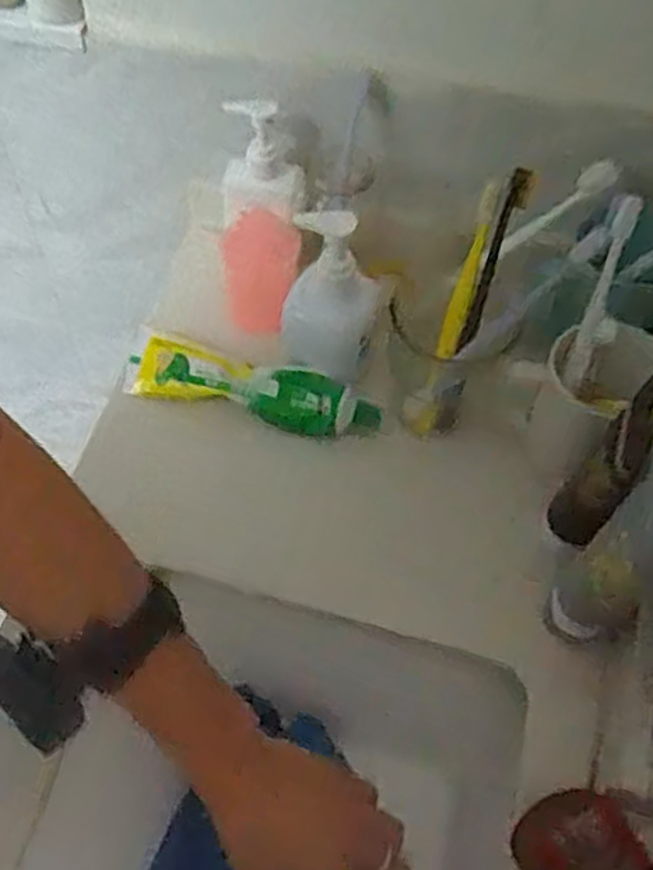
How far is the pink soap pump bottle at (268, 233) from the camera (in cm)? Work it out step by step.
Edge pixels: (268, 99), (255, 340)
Physical size: about 20.2 cm
Apparent size = sqrt((268 - 255)^2 + (340 - 99)^2) = 241 px
Focal length: about 800 px
Depth = focal length * physical size / apparent size = 800 * 20.2 / 241 = 67.1 cm
